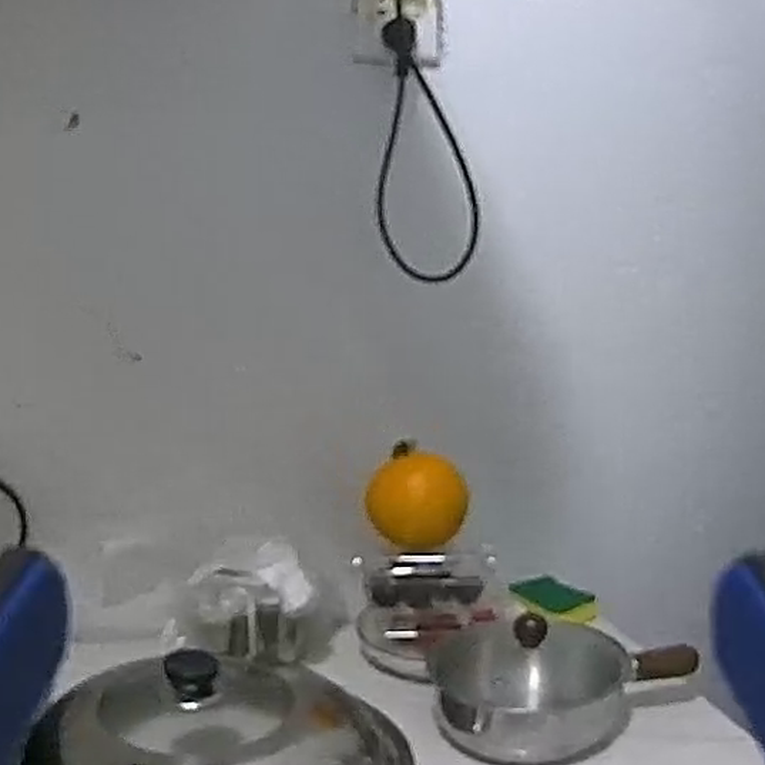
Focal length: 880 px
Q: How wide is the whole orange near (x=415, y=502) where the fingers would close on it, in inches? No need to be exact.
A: 4 inches.
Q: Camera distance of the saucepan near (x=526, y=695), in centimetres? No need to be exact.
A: 67 centimetres.
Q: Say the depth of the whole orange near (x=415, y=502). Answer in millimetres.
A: 765 millimetres.
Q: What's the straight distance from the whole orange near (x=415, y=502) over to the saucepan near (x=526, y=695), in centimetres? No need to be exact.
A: 20 centimetres.
